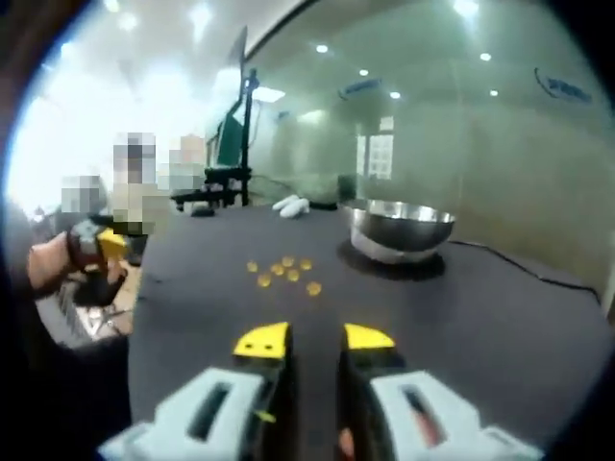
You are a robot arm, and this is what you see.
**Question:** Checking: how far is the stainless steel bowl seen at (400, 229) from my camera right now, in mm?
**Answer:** About 235 mm.

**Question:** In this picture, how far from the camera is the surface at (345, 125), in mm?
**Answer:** About 777 mm.

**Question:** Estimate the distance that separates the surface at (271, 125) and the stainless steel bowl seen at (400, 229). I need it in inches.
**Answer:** About 54.0 in.

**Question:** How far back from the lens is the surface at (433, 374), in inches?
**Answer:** About 4.4 in.

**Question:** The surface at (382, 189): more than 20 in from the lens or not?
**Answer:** Yes.

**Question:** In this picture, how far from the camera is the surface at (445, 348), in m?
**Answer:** About 0.137 m.

